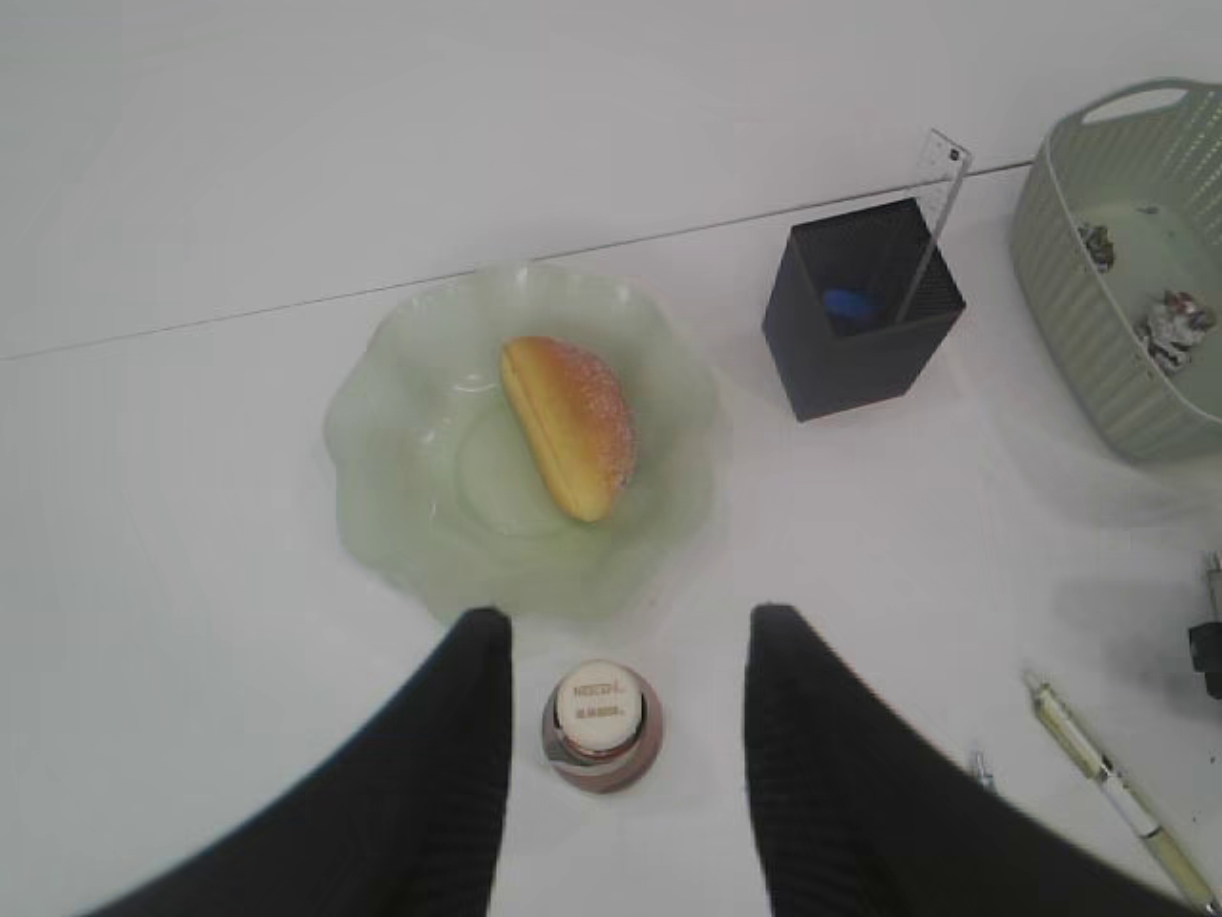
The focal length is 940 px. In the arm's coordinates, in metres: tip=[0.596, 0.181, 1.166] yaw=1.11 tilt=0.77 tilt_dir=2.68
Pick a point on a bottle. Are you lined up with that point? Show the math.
Bottle: pixel (602, 723)
Where the gripper would land if it went straight down: (613, 784)
Offset right in the image ≈ -0.004 m
Offset up in the image ≈ 0.018 m
Image right, in the arm's axes = (cos(yaw), sin(yaw)) = (cos(1.11), sin(1.11)) = (0.445, 0.896)
Image up, in the arm's axes = (-sin(yaw), cos(yaw)) = (-0.896, 0.445)
Move = offset right × image right + offset up × image up = -0.004 × (0.445, 0.896) + 0.018 × (-0.896, 0.445) = (-0.018, 0.004) m
Target = tip + move = (0.596, 0.181) + (-0.018, 0.004) = (0.578, 0.185) m
Distance to move = √((-0.018)² + 0.004²) = 0.018 m
Lined up (within 0.02 m)? 0.018 < 0.02, so yes
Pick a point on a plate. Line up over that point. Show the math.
Plate: pixel (392, 461)
Where the gripper would land if it went straight down: (613, 784)
Offset right in the image ≈ -0.127 m
Offset up in the image ≈ 0.172 m
Image right, in the arm's axes = (cos(yaw), sin(yaw)) = (cos(1.11), sin(1.11)) = (0.445, 0.896)
Image up, in the arm's axes = (-sin(yaw), cos(yaw)) = (-0.896, 0.445)
Move = offset right × image right + offset up × image up = -0.127 × (0.445, 0.896) + 0.172 × (-0.896, 0.445) = (-0.211, -0.037) m
Target = tip + move = (0.596, 0.181) + (-0.211, -0.037) = (0.385, 0.144) m
Distance to move = √((-0.211)² + (-0.037)²) = 0.214 m
Lined up to begin with (within 0.02 m)? 0.214 ≥ 0.02, so no
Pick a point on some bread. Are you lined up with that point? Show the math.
Bread: pixel (568, 426)
Where the gripper would land if it went straight down: (613, 784)
Offset right in the image ≈ -0.027 m
Offset up in the image ≈ 0.180 m
Image right, in the arm's axes = (cos(yaw), sin(yaw)) = (cos(1.11), sin(1.11)) = (0.445, 0.896)
Image up, in the arm's axes = (-sin(yaw), cos(yaw)) = (-0.896, 0.445)
Move = offset right × image right + offset up × image up = -0.027 × (0.445, 0.896) + 0.180 × (-0.896, 0.445) = (-0.173, 0.056) m
Target = tip + move = (0.596, 0.181) + (-0.173, 0.056) = (0.423, 0.237) m
Distance to move = √((-0.173)² + 0.056²) = 0.182 m
Lined up (within 0.02 m)? 0.182 ≥ 0.02, so no
